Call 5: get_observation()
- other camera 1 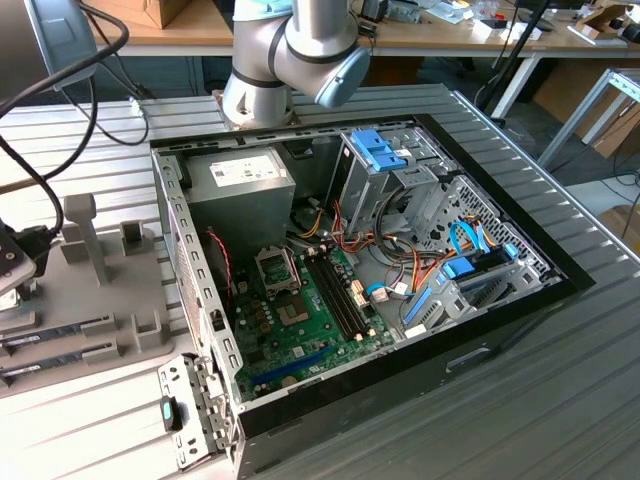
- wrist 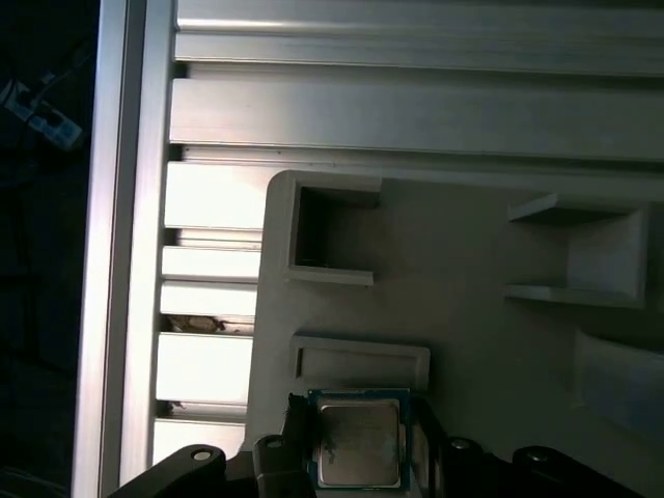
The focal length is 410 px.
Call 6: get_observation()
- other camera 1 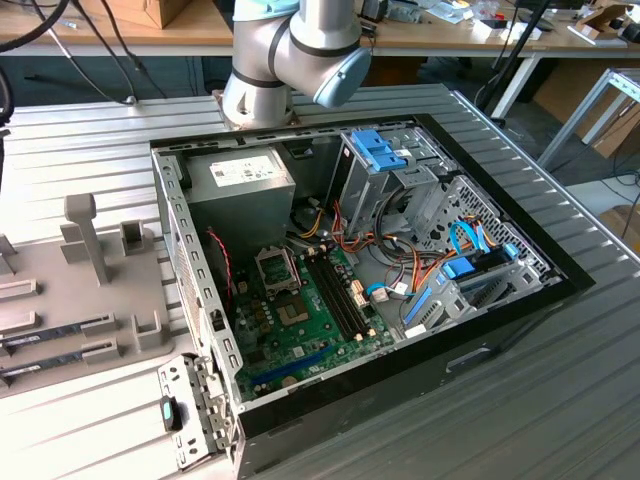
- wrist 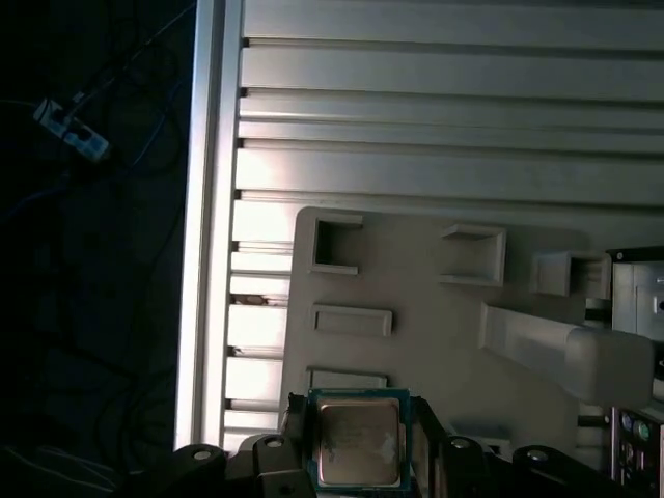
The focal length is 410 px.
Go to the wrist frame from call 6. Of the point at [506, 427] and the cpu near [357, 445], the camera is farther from the point at [506, 427].
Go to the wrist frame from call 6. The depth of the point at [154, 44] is 117.5cm.
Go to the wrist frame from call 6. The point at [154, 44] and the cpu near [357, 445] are 134.0cm apart.
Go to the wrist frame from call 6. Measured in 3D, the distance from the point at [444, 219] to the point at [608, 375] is 16.3cm.
